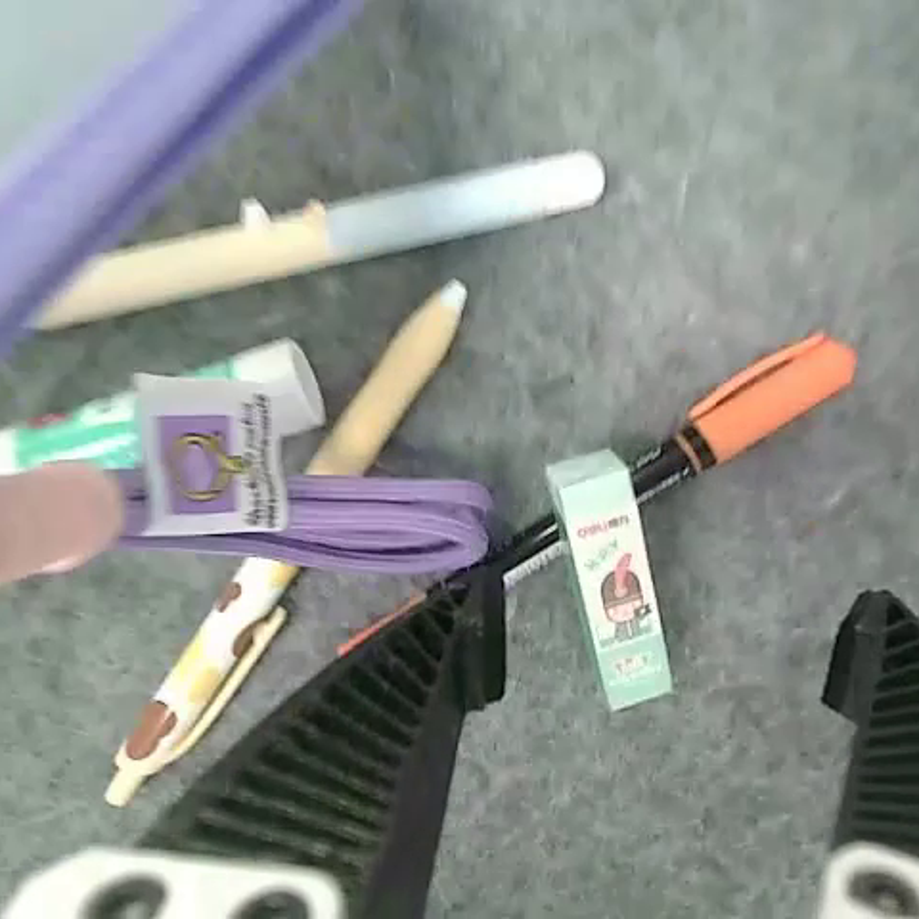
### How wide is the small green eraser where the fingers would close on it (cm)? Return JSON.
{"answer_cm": 1.8}

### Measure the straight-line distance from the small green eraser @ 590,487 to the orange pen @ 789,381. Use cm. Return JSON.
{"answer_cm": 5.9}

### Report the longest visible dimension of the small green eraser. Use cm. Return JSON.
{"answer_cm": 5.9}

